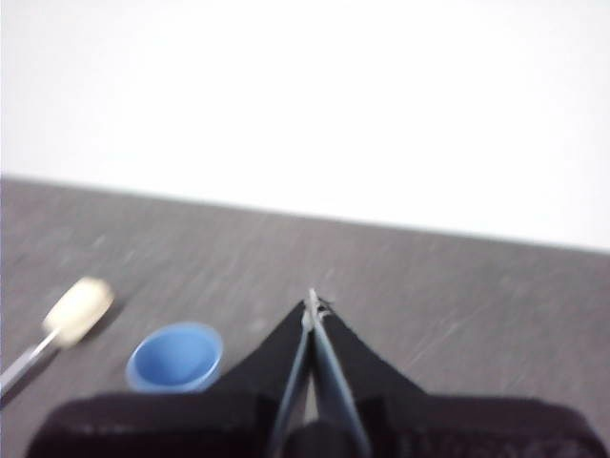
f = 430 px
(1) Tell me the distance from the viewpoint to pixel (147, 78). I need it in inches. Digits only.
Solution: 31.3
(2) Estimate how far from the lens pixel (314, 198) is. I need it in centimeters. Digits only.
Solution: 85.3
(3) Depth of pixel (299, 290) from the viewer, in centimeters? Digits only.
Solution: 66.5
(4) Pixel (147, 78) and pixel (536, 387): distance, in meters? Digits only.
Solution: 0.789
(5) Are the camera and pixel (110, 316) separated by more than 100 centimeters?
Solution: no
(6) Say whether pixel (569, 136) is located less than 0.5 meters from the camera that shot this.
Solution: no
